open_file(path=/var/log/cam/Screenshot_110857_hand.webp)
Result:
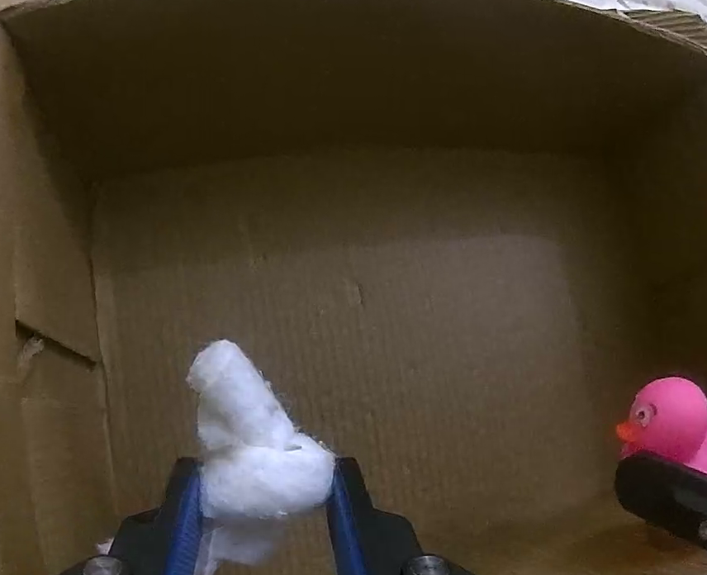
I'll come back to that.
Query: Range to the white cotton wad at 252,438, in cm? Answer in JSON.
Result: {"estimate_cm": 10.2}
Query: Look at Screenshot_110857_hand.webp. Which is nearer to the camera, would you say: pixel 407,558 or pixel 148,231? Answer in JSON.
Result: {"estimate": "pixel 407,558"}
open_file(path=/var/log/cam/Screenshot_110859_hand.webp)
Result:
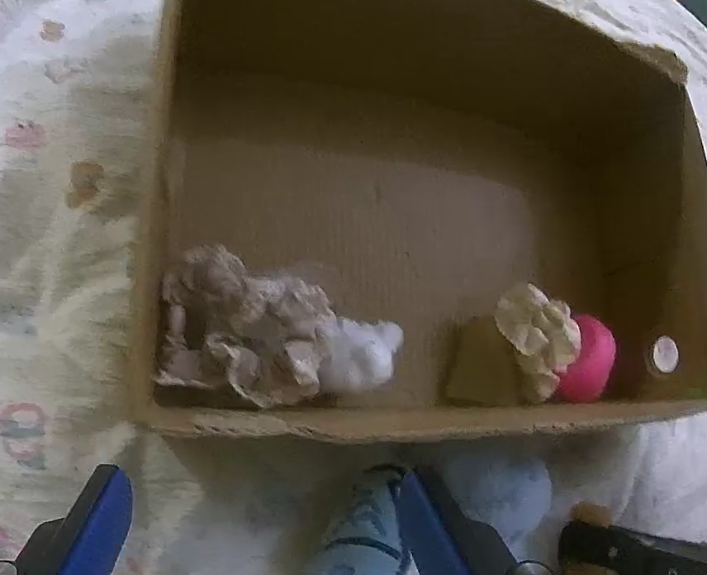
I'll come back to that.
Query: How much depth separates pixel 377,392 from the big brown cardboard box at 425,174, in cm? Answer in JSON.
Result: {"estimate_cm": 4.3}
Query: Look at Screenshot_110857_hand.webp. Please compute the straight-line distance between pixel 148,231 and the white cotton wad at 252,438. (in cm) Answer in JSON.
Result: {"estimate_cm": 12.3}
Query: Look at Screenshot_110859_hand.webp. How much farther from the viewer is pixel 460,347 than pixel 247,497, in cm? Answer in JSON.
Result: {"estimate_cm": 7.4}
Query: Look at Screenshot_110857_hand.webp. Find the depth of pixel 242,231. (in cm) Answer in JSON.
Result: {"estimate_cm": 20.2}
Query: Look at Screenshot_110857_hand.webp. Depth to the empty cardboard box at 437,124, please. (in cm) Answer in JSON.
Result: {"estimate_cm": 21.3}
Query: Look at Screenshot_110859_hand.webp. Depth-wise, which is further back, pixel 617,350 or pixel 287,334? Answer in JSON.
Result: {"estimate": "pixel 617,350"}
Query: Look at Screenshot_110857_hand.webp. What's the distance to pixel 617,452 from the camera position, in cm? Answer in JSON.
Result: {"estimate_cm": 21.2}
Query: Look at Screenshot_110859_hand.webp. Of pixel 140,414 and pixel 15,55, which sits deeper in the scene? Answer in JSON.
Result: {"estimate": "pixel 15,55"}
